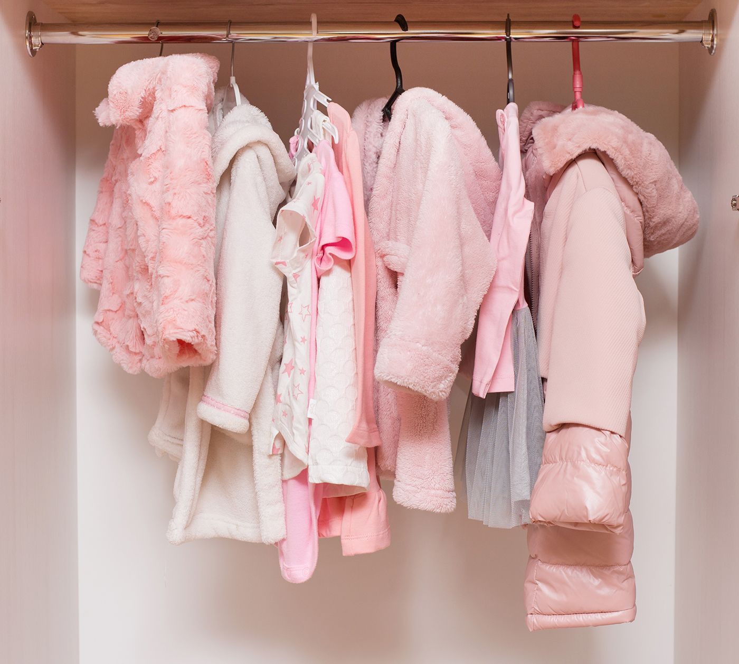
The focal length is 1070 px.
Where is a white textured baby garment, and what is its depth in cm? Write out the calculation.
Position in the image: (334, 391)
Endpoints: (334, 258), (334, 495)
Apparent span = 495 − 258 = 237 px
Real span ≈ 25.5 cm
Depth = focal length × real span / apparent span = 1070 × 25.5 / 237 = 115.1 cm
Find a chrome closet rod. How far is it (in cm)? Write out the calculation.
Position in the image: (367, 35)
Endpoints: (26, 35), (714, 30)
Apparent span = √((714 − 26)² + (35 − 30)²) = 688 px
Real span ≈ 76.8 cm
Depth = focal length × real span / apparent span = 1070 × 76.8 / 688 = 119.4 cm
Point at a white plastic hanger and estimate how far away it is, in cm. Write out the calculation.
Position in the image: (310, 112)
Endpoints: (302, 157), (314, 14)
Apparent span = √((314 − 302)² + (157 − 14)²) = 144 px
Real span ≈ 16.2 cm
Depth = focal length × real span / apparent span = 1070 × 16.2 / 144 = 120.4 cm
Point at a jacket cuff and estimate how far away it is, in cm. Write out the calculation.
Position in the image: (582, 480)
Endpoints: (576, 528), (589, 427)
Apparent span = √((589 − 576)² + (528 − 427)²) = 102 px
Real span ≈ 10.0 cm
Depth = focal length × real span / apparent span = 1070 × 10.0 / 102 = 104.9 cm
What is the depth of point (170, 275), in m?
1.076
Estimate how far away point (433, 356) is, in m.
1.080
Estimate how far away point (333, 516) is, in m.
1.234
